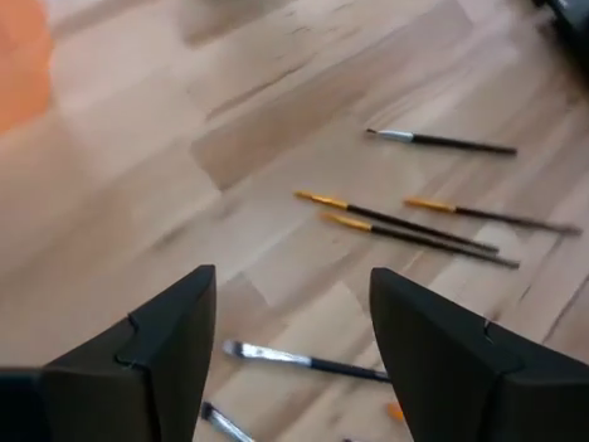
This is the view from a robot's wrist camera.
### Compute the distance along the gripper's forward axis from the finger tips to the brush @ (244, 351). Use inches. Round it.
4 in.

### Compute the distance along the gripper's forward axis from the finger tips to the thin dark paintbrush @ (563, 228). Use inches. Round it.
9 in.

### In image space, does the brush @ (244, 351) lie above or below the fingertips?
Below.

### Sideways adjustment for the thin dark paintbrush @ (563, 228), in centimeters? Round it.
25 cm right.

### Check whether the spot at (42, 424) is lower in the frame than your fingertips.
Yes.

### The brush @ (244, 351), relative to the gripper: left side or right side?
Left.

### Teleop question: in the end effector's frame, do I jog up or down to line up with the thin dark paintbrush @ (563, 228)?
Down.

